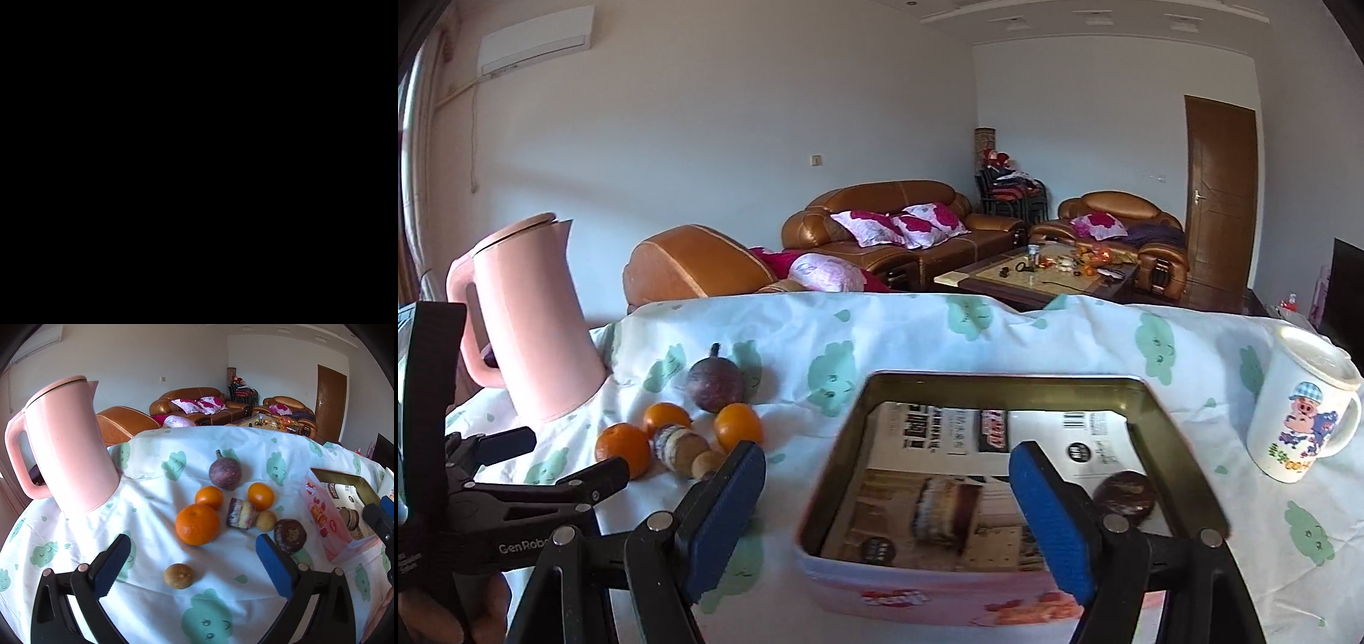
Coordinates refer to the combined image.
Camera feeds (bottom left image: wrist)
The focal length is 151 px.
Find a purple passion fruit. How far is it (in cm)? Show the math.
Position in the image: (225, 474)
Edges: (210, 465), (241, 477)
Apparent span = √((241 - 210)² + (477 - 465)²) = 33 px
Physical span ≈ 4.8 cm
Distance = focal length × physical span / apparent span = 151 × 4.8 / 33 = 22.0 cm
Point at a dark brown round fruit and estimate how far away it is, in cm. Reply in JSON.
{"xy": [290, 536], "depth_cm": 13.4}
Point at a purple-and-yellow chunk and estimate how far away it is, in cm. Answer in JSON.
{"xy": [240, 513], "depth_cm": 15.9}
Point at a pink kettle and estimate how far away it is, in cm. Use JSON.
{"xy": [67, 447], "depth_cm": 14.9}
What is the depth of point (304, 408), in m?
2.456
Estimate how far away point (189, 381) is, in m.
2.565
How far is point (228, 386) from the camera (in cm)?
331.9
